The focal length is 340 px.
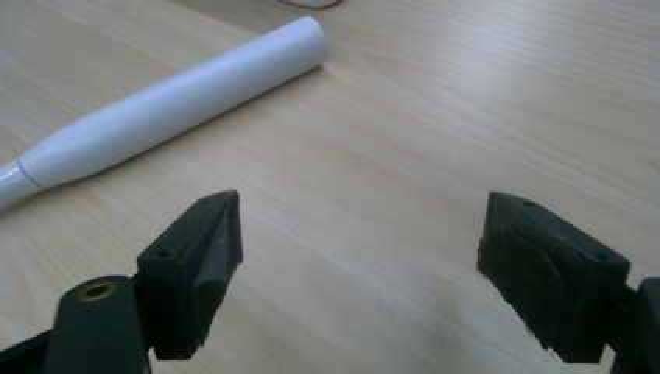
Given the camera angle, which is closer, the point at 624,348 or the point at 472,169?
the point at 624,348

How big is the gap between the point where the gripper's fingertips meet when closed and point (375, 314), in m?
0.043

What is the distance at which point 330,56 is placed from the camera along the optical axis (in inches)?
7.82

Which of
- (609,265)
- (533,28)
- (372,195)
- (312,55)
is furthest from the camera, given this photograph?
(533,28)

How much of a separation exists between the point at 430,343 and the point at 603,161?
4.60 inches

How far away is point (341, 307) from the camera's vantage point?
126 millimetres

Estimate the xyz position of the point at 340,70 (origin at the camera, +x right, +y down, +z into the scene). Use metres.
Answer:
(0.006, -0.066, 0.192)

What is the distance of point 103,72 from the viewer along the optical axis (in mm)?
203

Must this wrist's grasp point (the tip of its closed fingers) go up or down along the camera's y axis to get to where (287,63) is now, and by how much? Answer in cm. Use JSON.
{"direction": "up", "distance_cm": 7.0}

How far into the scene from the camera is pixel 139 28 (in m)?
0.224

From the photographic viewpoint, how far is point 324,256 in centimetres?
13.6

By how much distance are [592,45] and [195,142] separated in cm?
22.8

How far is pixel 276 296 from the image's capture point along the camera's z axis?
0.129m

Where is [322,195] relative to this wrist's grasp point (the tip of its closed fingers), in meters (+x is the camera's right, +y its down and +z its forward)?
(-0.012, -0.003, 0.039)

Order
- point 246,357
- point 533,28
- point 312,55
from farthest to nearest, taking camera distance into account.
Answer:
point 533,28
point 312,55
point 246,357

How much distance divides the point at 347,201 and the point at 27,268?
0.449ft

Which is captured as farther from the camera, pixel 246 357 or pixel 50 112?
pixel 50 112

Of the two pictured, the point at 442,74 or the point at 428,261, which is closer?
the point at 428,261

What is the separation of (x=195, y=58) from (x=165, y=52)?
0.072 ft

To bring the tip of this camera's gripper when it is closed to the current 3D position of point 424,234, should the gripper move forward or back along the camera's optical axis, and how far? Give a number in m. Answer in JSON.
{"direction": "forward", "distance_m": 0.027}

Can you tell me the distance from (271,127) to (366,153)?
2.00 inches

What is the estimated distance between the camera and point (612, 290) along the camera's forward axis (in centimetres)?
6.3

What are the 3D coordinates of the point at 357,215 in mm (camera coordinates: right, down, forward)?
(12, 12, 145)

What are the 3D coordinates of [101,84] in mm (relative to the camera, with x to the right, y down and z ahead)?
(-133, -60, 197)

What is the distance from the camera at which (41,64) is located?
0.690 feet

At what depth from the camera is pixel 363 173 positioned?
0.511 feet

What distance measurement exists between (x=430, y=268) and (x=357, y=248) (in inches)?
1.16
